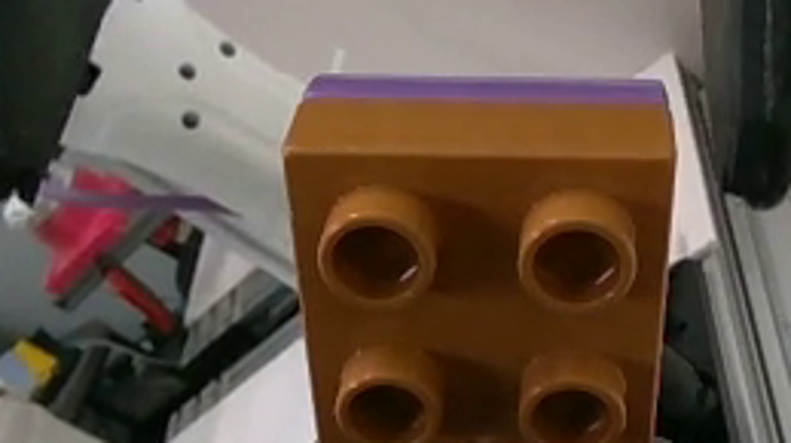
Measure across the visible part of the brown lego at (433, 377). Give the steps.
Actual size ≈ 3.0 cm
Endpoints: (311, 375), (659, 382)
Size in pixels = √((659 − 311)² + (382 − 375)²) = 348 px
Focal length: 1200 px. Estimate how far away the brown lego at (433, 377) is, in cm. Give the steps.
Distance from the camera = focal length × actual size ÷ size in pixels = 1200 × 3.0 ÷ 348 = 10.3 cm
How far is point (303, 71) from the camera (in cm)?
81.0
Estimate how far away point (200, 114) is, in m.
0.466
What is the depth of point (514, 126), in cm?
9.7
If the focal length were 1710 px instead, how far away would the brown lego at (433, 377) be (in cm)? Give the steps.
Distance from the camera = focal length × actual size ÷ size in pixels = 1710 × 3.0 ÷ 348 = 14.7 cm
